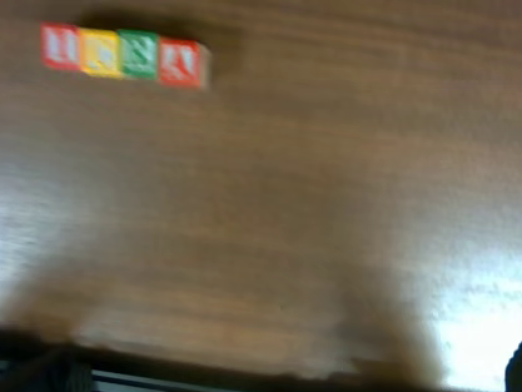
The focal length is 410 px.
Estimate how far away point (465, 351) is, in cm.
38.9
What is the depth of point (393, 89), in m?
0.33
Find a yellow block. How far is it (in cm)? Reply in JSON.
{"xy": [100, 41], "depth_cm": 30.7}
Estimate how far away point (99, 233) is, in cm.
38.9
